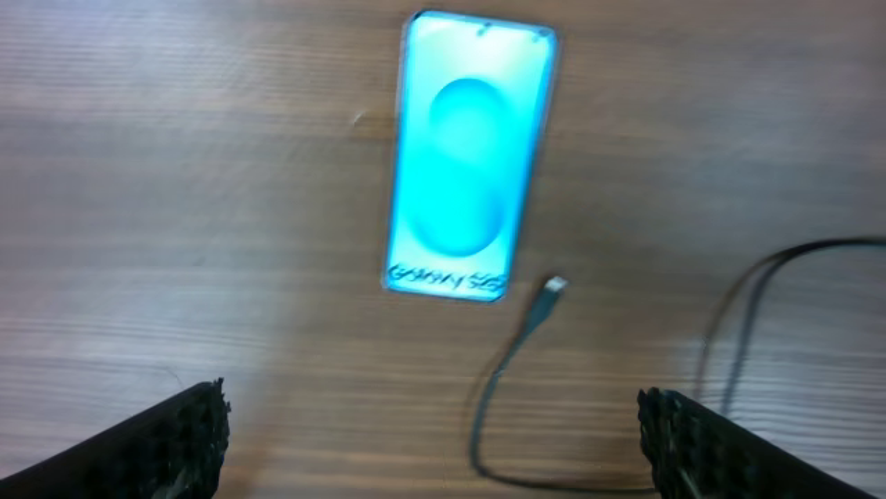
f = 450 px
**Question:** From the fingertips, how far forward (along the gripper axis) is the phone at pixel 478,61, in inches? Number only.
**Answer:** 6.3

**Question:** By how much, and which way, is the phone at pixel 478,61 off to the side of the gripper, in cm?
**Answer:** right 1.7

